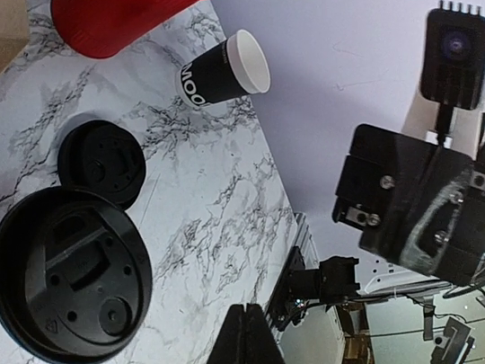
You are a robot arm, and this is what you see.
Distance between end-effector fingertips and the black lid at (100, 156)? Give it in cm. 20.1 centimeters
